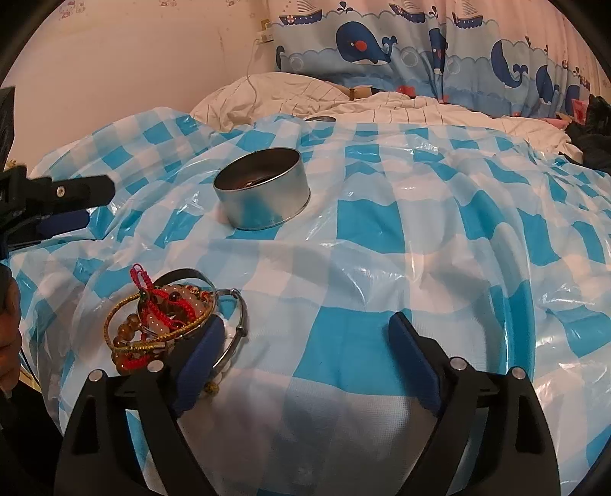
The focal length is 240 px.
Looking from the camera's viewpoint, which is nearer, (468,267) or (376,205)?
(468,267)

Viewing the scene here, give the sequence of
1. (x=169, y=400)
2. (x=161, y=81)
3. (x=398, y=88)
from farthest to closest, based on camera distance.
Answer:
(x=398, y=88), (x=161, y=81), (x=169, y=400)

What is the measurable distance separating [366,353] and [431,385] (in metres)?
0.045

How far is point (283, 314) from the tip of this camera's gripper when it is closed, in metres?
0.016

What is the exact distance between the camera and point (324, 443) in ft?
0.243

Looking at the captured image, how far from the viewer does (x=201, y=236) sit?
0.769 feet

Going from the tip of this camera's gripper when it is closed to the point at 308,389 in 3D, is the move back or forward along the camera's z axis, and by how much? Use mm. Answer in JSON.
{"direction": "back", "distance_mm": 36}

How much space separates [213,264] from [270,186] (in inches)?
3.37

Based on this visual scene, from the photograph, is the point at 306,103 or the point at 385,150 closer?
the point at 385,150

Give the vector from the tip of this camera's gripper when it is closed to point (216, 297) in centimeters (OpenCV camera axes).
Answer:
(-5.6, -1.1, 0.7)

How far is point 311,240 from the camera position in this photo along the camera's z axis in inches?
7.24

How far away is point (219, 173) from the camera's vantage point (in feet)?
0.808

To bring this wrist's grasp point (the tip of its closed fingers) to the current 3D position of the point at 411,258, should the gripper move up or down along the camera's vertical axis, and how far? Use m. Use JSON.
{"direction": "up", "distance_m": 0.035}

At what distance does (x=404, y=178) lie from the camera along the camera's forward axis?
22.4cm

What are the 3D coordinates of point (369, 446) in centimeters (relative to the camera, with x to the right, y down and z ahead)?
(2.6, 7.8, 7.0)

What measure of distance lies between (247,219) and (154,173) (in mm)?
327

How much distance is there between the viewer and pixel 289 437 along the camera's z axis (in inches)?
3.06

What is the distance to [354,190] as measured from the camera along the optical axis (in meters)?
0.217

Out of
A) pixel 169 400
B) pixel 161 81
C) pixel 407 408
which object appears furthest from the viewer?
pixel 161 81

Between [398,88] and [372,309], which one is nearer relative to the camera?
[372,309]

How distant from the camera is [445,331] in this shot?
10.8cm

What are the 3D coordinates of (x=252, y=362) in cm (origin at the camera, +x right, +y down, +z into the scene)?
(-2.7, 5.5, 11.0)

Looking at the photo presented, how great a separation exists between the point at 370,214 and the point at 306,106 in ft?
2.631

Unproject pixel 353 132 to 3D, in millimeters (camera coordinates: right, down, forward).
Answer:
(116, -305, 512)

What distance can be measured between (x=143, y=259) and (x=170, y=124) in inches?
15.60

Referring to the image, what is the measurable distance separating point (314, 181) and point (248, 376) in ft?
0.784

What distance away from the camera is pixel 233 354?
0.114 metres
